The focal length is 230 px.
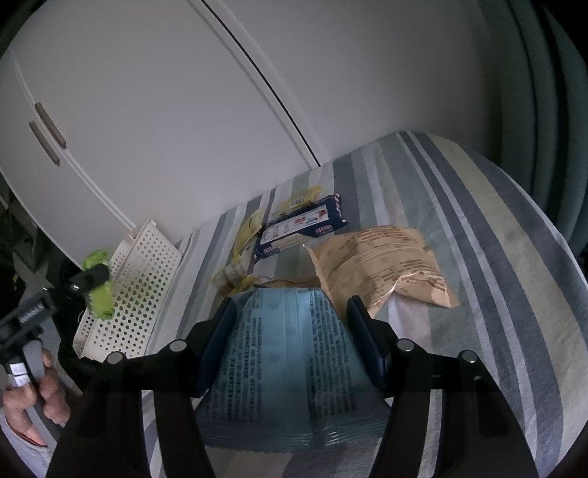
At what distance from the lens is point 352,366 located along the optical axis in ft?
0.254

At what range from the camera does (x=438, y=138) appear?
240mm

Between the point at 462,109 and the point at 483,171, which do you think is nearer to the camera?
the point at 483,171

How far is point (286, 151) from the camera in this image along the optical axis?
317mm

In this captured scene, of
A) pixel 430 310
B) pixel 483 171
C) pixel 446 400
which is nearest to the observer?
pixel 446 400

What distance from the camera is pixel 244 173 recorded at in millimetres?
343

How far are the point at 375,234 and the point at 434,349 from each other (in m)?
0.086

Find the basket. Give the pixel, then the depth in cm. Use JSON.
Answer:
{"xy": [139, 293], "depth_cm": 30.5}

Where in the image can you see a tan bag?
[381, 267]

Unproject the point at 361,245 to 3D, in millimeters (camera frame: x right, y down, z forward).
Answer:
(41, 4, 136)

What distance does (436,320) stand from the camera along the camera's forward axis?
12.6 cm

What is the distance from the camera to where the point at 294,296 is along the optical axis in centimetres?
11.3

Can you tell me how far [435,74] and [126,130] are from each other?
1.563 ft

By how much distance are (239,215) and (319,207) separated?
173 millimetres

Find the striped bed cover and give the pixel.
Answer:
(498, 293)

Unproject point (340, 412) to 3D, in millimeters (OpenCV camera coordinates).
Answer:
(16, 59, 62)

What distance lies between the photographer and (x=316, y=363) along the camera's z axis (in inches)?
3.19

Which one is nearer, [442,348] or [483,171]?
[442,348]

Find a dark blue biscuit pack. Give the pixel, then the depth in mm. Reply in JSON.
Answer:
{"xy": [303, 226], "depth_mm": 243}

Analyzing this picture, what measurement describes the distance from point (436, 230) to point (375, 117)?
7.48 inches

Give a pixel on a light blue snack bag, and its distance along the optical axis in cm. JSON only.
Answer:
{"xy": [288, 368], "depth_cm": 7.9}

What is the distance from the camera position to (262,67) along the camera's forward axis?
22.8 cm
